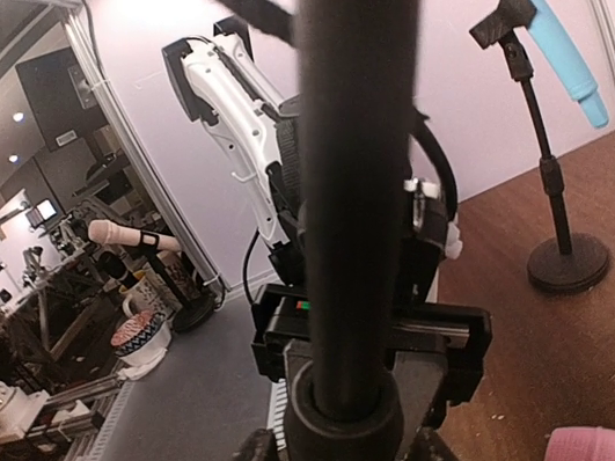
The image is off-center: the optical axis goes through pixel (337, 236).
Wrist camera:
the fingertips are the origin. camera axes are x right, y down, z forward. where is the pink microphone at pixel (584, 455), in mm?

(172, 100, 116)

